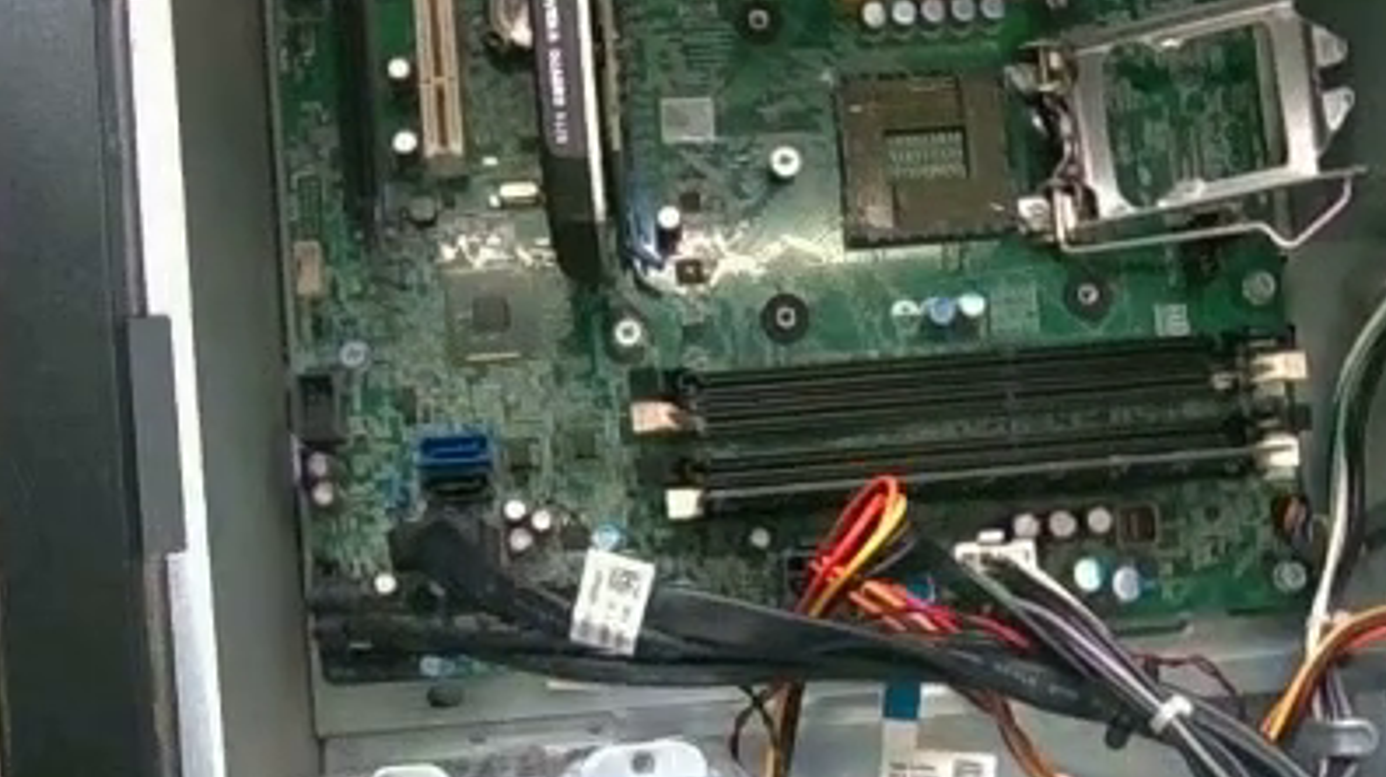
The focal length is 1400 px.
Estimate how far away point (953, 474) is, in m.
0.307
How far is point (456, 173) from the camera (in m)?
0.334
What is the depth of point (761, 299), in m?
0.339
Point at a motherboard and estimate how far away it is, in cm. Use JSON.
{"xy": [701, 159], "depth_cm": 34.1}
